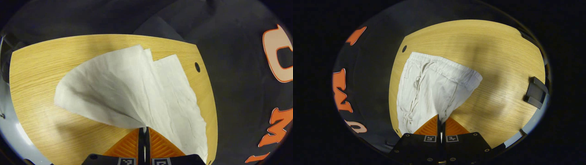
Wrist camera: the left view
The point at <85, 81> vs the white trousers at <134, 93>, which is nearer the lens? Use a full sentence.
In the depth comparison of the point at <85, 81> and the white trousers at <134, 93>, the closer one is the point at <85, 81>.
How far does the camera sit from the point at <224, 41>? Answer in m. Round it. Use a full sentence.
Seen from the camera, the point at <224, 41> lies at a depth of 0.38 m.
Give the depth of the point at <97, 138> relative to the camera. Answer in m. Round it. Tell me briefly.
The depth of the point at <97, 138> is 0.15 m.
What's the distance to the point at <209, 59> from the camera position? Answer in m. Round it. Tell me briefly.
The point at <209, 59> sits 0.49 m from the camera.
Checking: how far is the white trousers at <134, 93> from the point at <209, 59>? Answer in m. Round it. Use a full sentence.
distance from the white trousers at <134, 93> to the point at <209, 59> is roughly 0.49 m
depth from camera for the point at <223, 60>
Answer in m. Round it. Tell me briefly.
The camera depth at the point at <223, 60> is 0.43 m.
